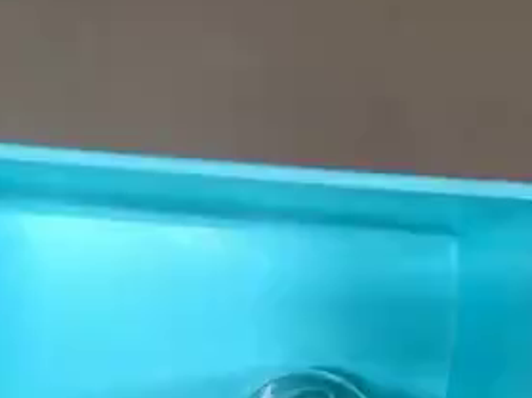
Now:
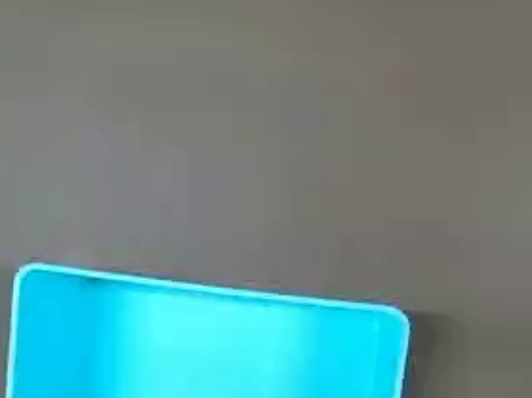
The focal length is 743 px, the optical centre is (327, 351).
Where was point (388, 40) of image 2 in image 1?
out of view
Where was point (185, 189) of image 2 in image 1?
[80, 11]
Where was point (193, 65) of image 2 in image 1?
out of view
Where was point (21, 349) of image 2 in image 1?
out of view
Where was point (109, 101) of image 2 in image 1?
out of view
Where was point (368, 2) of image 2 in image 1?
out of view
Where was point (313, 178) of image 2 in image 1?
out of view
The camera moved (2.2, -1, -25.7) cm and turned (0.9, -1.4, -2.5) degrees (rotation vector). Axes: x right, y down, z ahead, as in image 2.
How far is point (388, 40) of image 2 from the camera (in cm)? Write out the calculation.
Same point in image 1: out of view, so can't triangulate
Estimated depth: about 52.4 cm
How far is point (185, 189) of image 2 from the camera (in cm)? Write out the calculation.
Same point in image 1: (80, 11)
Lens distortion: small
With the camera's turn undone = (80, 11) rotated by (-0.9, 1.4, 2.5) degrees = (116, 18)
Shift in y = 18 - 189 = -171 px
Pixels from centre = 18 - 351 = -333 px
Depth = (focal length * move down - pixels from centre * move ahead) / shift = (743 * (-1) - (-333) * (-25.7)) / (-171) = (-743 - 8558.1) / (-171) = -9301.1 / (-171) = 54.4 cm
